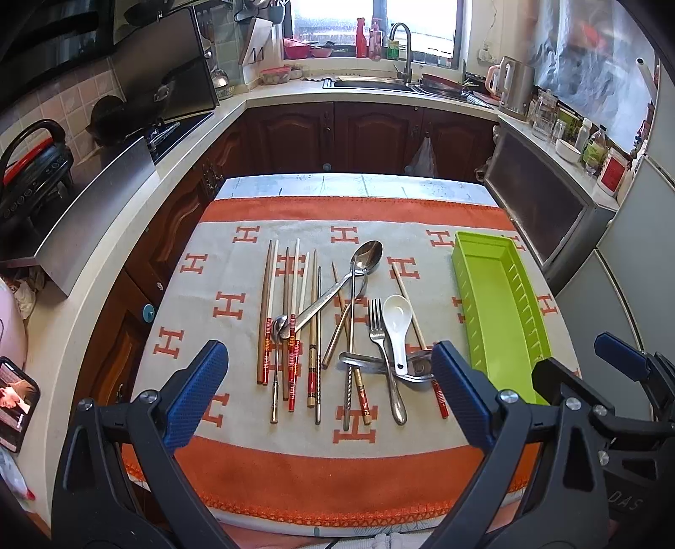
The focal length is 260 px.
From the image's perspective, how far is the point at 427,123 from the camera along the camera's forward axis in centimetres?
91.2

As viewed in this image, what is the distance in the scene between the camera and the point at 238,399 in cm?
26.3

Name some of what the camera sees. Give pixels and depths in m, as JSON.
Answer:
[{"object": "utensils", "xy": [336, 334], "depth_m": 0.316}]

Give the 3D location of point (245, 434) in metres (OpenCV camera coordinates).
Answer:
(-0.095, 0.187, 0.235)

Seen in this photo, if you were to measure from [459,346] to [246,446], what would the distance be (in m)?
0.290

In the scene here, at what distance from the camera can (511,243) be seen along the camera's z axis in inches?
14.63

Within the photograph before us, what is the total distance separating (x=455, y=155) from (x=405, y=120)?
297mm

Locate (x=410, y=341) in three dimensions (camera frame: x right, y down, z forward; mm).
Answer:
(102, 96, 314)

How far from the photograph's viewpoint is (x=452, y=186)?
1.874 feet

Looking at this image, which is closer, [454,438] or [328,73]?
[454,438]

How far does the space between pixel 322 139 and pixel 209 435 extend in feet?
3.402

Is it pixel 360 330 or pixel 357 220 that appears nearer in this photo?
pixel 360 330

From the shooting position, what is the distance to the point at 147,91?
0.440 meters

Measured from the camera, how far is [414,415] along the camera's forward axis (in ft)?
0.821

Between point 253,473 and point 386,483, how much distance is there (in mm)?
142

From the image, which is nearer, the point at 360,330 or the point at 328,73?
the point at 360,330

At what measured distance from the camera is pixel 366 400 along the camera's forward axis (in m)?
0.264

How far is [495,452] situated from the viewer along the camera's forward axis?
44mm
